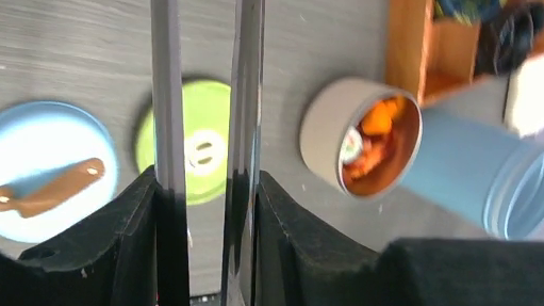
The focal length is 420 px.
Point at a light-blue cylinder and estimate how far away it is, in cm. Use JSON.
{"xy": [474, 168], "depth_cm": 41.5}
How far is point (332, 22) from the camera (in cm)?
41.4
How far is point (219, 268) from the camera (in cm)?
45.1
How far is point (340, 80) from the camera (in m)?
0.439
